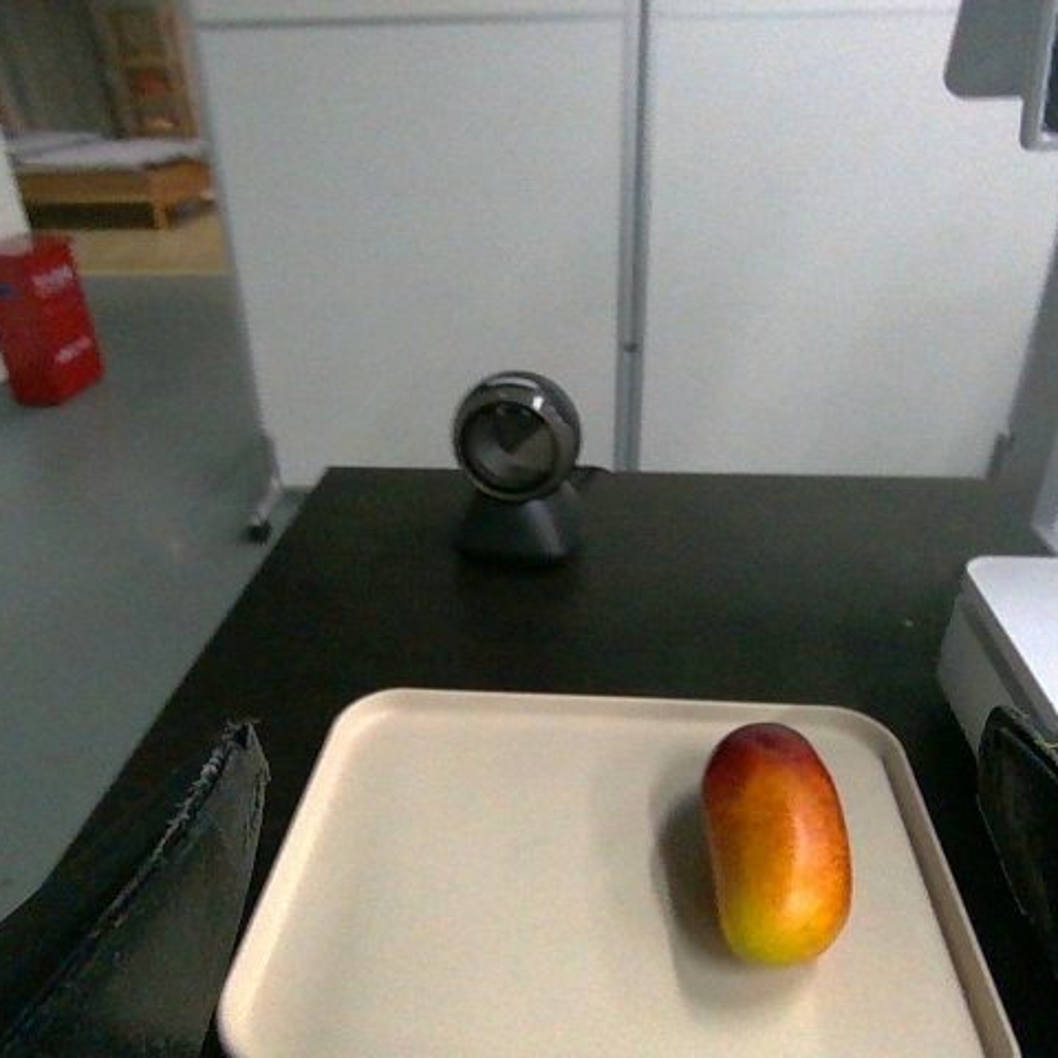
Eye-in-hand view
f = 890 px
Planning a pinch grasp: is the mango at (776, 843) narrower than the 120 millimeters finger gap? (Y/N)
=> Y.
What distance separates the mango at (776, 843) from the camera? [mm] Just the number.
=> 353
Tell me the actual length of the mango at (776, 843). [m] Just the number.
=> 0.104
